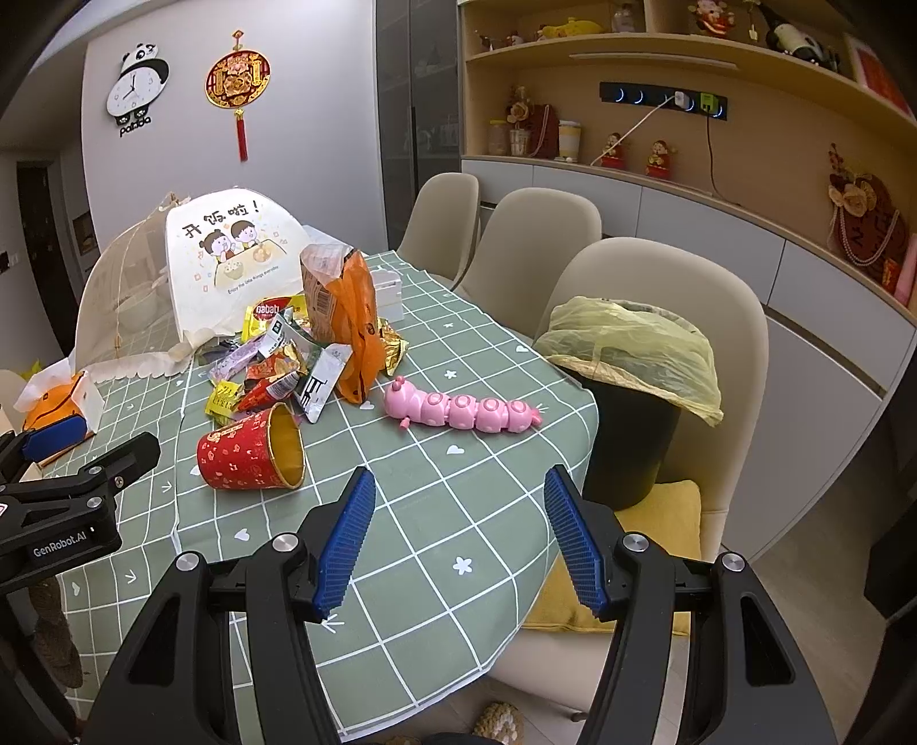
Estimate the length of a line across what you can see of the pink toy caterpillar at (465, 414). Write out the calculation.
Real span ≈ 13.2 cm
Edges: (385, 398), (527, 428)
Apparent span = √((527 - 385)² + (428 - 398)²) = 145 px
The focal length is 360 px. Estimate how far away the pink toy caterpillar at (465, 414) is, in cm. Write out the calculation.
Depth = focal length × real span / apparent span = 360 × 13.2 / 145 = 32.8 cm
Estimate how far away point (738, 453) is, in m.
0.44
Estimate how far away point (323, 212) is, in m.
1.84
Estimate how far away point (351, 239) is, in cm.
204.5
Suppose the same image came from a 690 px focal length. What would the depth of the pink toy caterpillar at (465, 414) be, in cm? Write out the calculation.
Depth = focal length × real span / apparent span = 690 × 13.2 / 145 = 62.8 cm
